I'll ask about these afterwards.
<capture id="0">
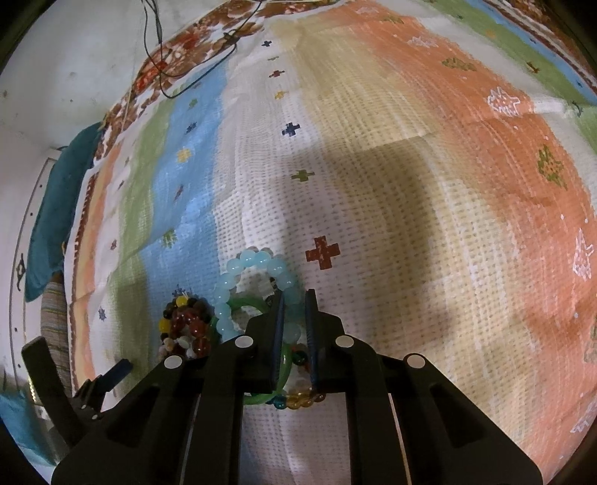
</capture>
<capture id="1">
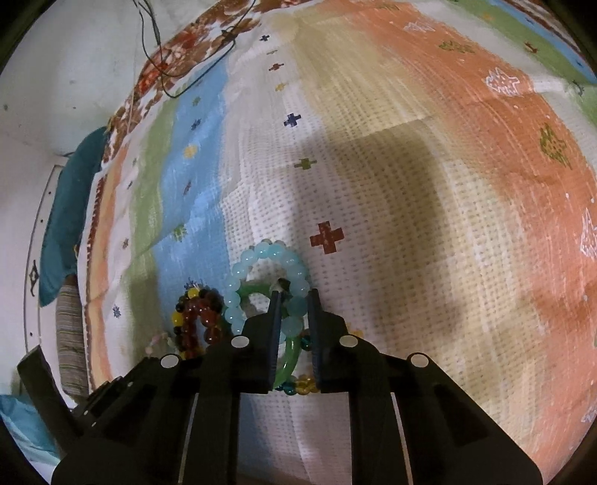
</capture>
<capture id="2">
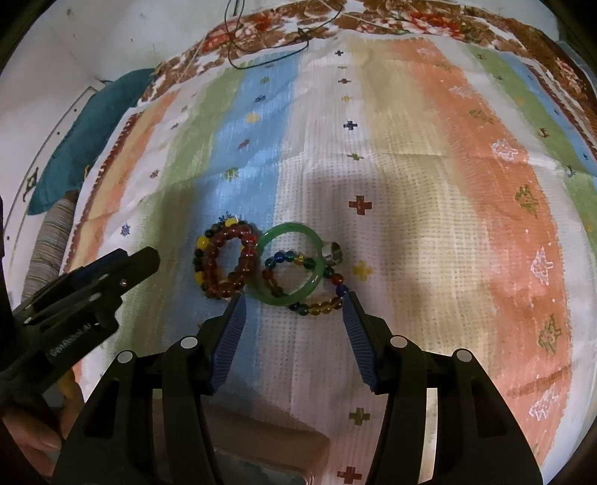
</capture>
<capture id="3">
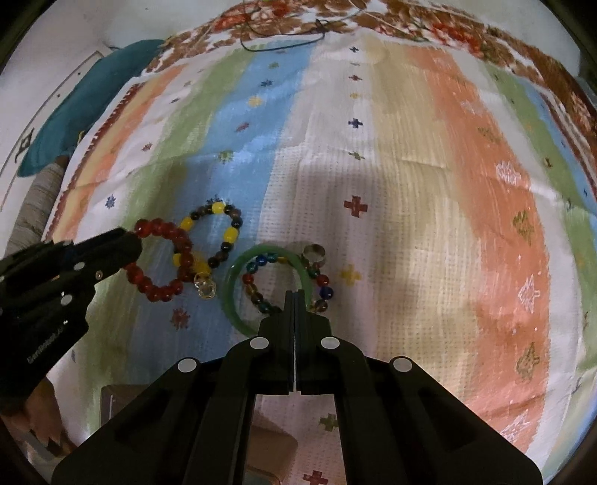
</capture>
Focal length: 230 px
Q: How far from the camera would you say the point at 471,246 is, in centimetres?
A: 15.3 cm
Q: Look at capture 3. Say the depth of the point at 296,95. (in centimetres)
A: 26.1 cm
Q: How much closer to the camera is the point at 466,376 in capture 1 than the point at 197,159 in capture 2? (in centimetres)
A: 21.3 cm
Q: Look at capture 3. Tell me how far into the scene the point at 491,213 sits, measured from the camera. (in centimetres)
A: 15.8 cm
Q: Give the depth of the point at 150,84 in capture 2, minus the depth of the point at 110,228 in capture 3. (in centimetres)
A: 32.5 cm
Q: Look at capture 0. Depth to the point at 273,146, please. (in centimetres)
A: 17.5 cm
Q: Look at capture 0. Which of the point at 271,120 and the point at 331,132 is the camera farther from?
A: the point at 271,120
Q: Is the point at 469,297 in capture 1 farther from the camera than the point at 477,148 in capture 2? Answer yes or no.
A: no
